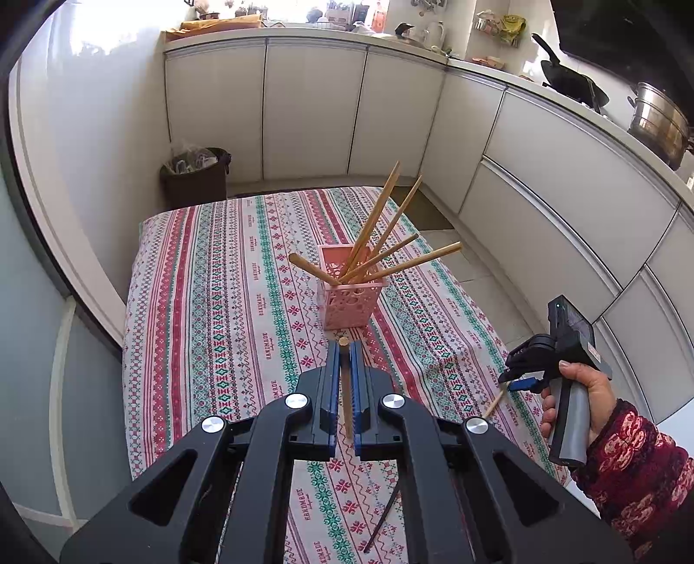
Where along the depth axis is the patterned tablecloth near 226,313, counting from the camera? Tell me briefly.
Answer:
37.0 cm or so.
Which one is closer to the lens, the bin near 195,176 or the pink perforated holder near 352,295, in this image? Tell me briefly.
Answer:
The pink perforated holder, I think.
how much deeper in the frame is point 215,345 than point 469,428
Tell me briefly.
Answer:
27.1 cm.
Work out whether point 409,116 or point 281,80 is the more distant one. Tell me briefly.
Answer:
That's point 409,116.
Judging from the image, how far is point 281,80 from the patterned tablecloth near 226,313? Tell me briefly.
Answer:
Roughly 92.4 cm in a straight line.
Would you say point 501,152 or point 446,141 is farther from the camera? Tell me briefly.
Answer:
Point 446,141 lies farther out.
distance the pink perforated holder near 352,295 and the bin near 195,176
Tell me briefly.
Answer:
That's roughly 74.5 cm.
